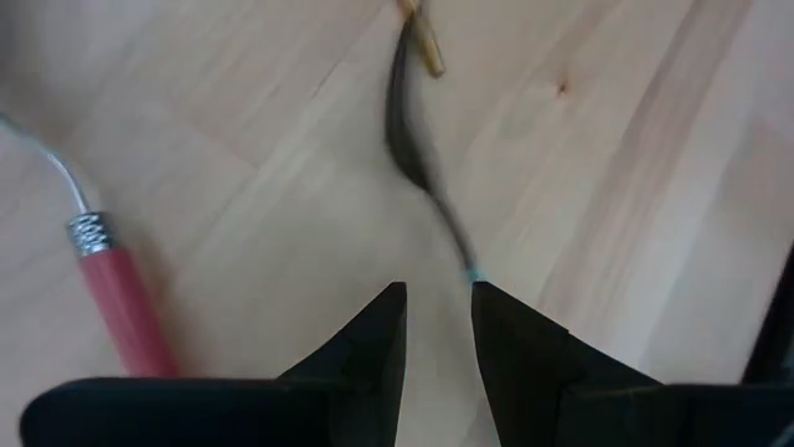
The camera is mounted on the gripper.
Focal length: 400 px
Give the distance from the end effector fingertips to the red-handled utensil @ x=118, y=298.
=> 75 millimetres
